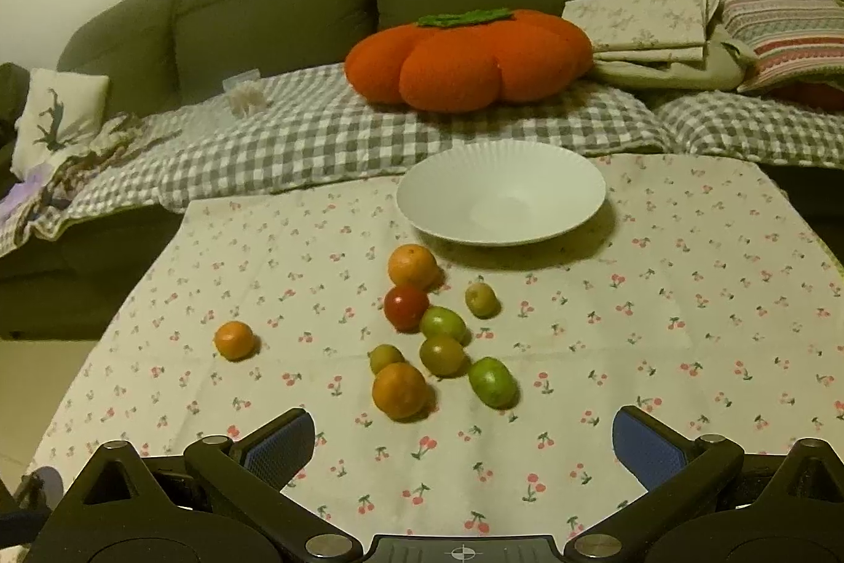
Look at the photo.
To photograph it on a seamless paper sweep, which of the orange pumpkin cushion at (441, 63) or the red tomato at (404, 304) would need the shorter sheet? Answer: the red tomato
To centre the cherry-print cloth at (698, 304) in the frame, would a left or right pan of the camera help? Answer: right
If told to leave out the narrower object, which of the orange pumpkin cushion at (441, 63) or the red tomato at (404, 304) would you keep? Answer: the orange pumpkin cushion
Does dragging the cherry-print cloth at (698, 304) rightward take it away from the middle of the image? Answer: yes
